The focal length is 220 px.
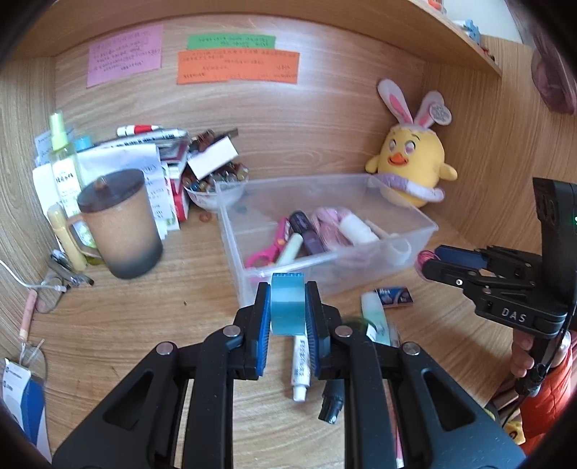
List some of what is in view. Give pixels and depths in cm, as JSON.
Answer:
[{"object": "white tube", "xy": [301, 368], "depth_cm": 16.2}, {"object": "small dark blue packet", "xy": [394, 298], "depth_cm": 23.6}, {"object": "brown lidded mug", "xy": [121, 224], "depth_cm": 18.2}, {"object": "black marker", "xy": [332, 404], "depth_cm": 12.3}, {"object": "wooden desk", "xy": [144, 314], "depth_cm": 19.3}, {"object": "dark purple tube", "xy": [307, 233], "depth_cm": 28.8}]

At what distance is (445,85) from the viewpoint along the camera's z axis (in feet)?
1.03

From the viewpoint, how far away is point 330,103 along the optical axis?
1.234 feet

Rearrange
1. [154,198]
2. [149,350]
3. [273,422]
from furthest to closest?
[154,198] > [149,350] > [273,422]

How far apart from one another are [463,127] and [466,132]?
0.047 ft

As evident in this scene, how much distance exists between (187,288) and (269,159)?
28.4 cm

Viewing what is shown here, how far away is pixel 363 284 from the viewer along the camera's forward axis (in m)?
0.26

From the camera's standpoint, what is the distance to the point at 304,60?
0.31 metres

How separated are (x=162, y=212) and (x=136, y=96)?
0.702 ft

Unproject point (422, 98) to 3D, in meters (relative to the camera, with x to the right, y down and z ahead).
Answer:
(0.330, -0.333, 0.397)

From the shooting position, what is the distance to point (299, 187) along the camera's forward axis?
0.32 m

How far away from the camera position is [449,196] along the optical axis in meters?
0.40

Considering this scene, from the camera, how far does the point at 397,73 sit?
35.6cm

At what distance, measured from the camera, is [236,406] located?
13.8cm

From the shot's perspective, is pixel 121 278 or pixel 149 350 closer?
pixel 149 350

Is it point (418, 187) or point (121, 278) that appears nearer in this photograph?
point (121, 278)

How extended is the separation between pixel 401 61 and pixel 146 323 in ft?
2.12

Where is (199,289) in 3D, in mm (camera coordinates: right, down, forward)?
(-102, 64, 233)
